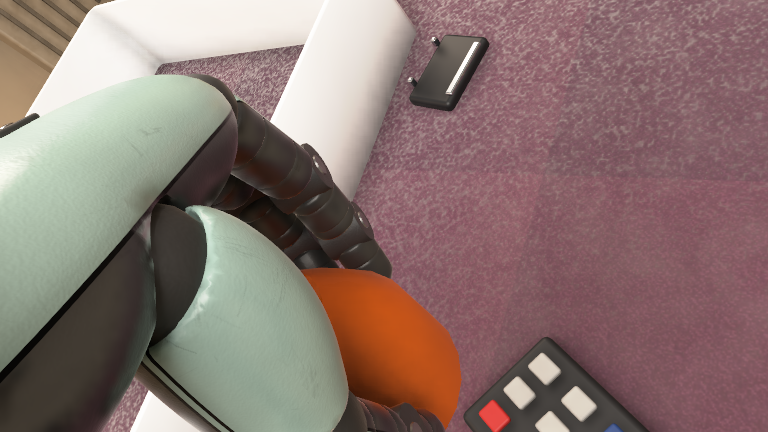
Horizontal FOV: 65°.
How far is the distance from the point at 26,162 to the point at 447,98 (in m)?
0.494

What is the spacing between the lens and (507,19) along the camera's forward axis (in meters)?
0.567

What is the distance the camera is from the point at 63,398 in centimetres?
6.3

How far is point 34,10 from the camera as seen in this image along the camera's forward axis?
230.1 cm

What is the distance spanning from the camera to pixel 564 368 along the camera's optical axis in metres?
0.381

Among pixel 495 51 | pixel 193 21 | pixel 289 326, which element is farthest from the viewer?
pixel 193 21

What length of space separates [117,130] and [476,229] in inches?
15.93

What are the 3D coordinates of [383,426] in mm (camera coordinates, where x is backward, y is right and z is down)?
(-126, 0, 44)

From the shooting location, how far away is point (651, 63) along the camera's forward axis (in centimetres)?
46.4

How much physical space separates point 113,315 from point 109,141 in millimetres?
29

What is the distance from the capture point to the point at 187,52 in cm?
85.2

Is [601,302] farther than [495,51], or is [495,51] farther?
[495,51]

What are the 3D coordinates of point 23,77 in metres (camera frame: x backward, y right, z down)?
(-2.469, -1.482, -0.570)

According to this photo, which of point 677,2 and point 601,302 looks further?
point 677,2

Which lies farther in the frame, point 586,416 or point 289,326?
point 586,416

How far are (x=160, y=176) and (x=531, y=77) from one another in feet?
1.549

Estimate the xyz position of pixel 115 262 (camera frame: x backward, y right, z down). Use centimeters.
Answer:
(-7.3, -3.3, 0.6)

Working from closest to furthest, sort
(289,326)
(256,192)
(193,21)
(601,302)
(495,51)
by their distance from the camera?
1. (289,326)
2. (256,192)
3. (601,302)
4. (495,51)
5. (193,21)

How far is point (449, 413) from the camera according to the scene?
0.599ft

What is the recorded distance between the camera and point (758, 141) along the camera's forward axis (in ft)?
1.294

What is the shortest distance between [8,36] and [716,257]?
256.7cm

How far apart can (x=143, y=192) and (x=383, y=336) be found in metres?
0.088

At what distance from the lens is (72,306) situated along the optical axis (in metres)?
0.066
